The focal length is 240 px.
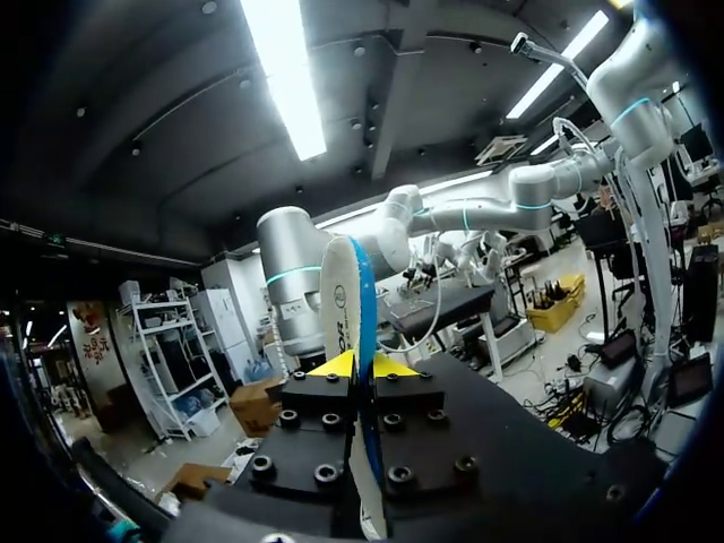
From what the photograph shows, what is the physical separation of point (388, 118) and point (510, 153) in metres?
3.61

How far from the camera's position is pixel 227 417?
7.546 ft

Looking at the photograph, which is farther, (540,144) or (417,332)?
(540,144)

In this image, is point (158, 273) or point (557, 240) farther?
point (557, 240)

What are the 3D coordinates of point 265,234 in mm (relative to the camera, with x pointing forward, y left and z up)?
(359, 159, 49)

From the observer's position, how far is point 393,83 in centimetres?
209.1

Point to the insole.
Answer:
(337, 299)

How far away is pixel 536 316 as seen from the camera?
6.149 feet

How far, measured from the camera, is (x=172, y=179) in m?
2.49

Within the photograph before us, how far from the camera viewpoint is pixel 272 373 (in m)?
3.39

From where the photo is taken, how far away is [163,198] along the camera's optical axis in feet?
8.92

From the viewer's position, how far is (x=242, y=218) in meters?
4.66

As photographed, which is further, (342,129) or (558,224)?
(558,224)

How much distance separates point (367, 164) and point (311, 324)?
467.1 cm

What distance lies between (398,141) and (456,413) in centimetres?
460.3

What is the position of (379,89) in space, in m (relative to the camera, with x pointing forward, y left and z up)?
(2.383, -0.188, 2.176)

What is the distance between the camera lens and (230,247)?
15.096 ft

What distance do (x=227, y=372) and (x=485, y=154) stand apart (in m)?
6.52
